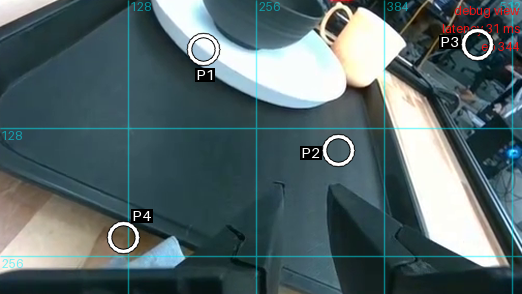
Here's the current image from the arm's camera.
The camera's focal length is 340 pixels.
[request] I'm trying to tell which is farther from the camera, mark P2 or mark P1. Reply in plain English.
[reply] Mark P2 is further.
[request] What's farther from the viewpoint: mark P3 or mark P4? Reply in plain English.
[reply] My answer is mark P3.
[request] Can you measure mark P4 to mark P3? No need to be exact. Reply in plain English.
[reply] 4.69 metres
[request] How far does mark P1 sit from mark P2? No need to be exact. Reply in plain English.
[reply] It comes to 0.17 metres.
